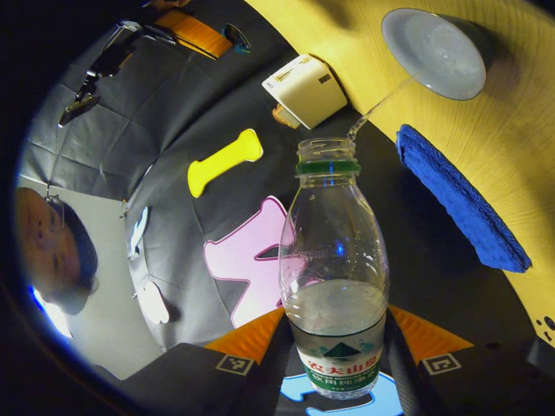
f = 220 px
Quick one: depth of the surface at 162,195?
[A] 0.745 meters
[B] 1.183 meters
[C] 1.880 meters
A

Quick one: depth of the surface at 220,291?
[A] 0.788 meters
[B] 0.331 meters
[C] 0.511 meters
C

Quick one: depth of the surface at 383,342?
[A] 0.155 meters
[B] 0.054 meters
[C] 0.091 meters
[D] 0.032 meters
C

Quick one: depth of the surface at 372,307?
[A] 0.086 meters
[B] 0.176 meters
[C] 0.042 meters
A

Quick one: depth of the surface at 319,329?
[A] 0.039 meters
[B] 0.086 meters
B

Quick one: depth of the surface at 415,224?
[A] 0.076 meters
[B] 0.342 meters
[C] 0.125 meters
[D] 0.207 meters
B

